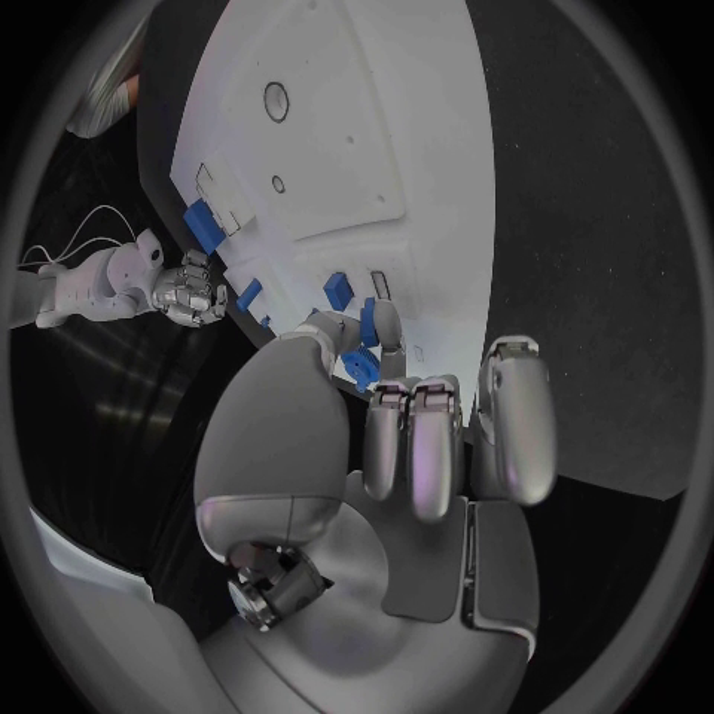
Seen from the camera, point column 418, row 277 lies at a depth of 134 mm.
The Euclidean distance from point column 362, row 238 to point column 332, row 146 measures 55 mm.
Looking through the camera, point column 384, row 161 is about 85 mm away.
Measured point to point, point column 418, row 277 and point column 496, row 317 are 61 mm apart.
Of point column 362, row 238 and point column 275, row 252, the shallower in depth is point column 362, row 238.
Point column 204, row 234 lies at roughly 199 mm from the camera.
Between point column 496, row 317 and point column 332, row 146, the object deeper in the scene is point column 496, row 317.
